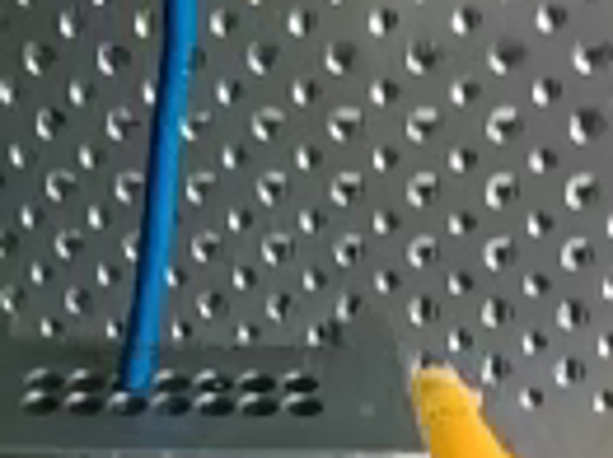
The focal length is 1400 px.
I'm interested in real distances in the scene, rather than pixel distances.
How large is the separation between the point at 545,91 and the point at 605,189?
3.2cm

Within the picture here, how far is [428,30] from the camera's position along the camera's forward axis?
35.4 centimetres

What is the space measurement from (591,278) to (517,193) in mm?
33

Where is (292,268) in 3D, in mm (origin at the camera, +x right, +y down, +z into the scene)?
(-4, 11, 397)

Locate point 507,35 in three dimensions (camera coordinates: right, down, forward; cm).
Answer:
(4.9, -4.8, 35.3)

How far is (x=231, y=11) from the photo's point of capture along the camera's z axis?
356 millimetres

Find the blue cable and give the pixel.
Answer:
(180,25)

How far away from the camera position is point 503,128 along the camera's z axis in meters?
0.371

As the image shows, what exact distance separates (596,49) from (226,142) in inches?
3.81

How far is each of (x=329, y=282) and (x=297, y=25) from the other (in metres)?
0.079

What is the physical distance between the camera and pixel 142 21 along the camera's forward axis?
1.191 ft

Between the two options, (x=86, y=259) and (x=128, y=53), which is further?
(x=86, y=259)

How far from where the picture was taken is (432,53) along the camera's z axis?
0.361m

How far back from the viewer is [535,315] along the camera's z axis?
1.306 feet

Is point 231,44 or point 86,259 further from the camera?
point 86,259

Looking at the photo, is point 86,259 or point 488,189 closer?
point 488,189

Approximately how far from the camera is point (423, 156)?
1.226 feet

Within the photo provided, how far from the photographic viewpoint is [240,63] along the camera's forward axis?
364 millimetres
